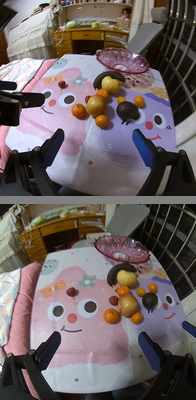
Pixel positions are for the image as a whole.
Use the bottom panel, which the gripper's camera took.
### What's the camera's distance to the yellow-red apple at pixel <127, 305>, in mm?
approximately 250 mm

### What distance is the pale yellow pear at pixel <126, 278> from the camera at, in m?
approximately 0.30 m

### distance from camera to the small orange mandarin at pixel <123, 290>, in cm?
approximately 30 cm

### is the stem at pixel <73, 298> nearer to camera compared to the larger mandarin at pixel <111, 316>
no

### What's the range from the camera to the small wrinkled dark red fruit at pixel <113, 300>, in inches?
approximately 12 in

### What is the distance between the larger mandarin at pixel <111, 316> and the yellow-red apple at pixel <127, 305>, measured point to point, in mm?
approximately 57 mm

